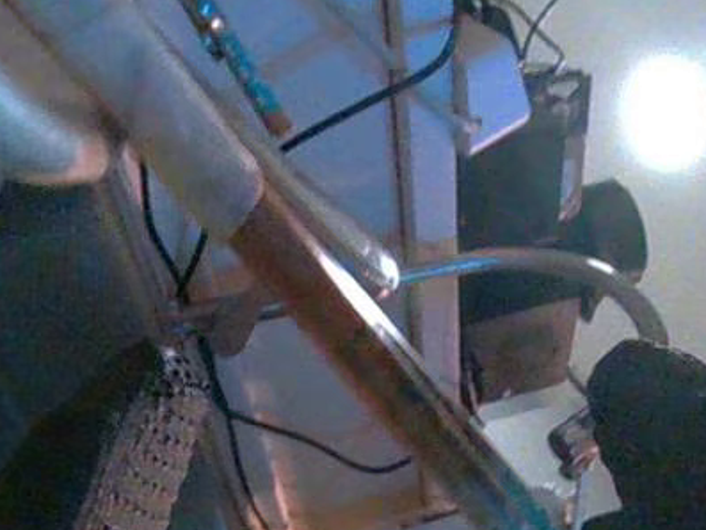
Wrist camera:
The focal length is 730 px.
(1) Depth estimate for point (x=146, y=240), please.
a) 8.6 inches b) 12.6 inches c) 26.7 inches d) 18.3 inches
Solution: d) 18.3 inches
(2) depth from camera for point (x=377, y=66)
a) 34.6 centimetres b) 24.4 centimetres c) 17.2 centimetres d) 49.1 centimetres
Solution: d) 49.1 centimetres
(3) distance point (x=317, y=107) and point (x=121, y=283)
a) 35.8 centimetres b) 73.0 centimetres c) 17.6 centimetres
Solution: c) 17.6 centimetres
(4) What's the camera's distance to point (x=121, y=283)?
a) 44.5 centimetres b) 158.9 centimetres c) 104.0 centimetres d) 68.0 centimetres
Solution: a) 44.5 centimetres
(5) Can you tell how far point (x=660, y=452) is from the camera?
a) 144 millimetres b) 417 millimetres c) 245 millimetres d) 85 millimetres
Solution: d) 85 millimetres
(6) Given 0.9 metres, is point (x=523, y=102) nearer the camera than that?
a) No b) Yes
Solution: b) Yes
